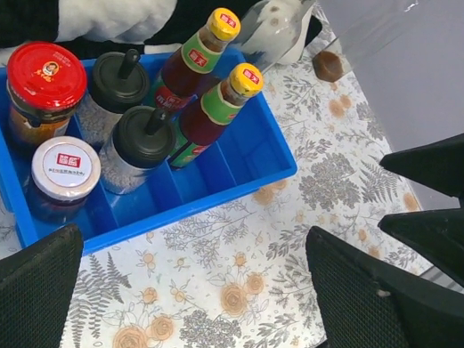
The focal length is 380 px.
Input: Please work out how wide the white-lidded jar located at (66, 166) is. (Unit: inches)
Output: 2.2in
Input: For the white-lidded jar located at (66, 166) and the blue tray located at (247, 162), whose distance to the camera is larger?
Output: the blue tray
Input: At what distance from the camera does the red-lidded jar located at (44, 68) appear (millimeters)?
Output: 330mm
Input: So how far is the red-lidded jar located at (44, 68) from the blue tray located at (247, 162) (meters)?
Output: 0.330m
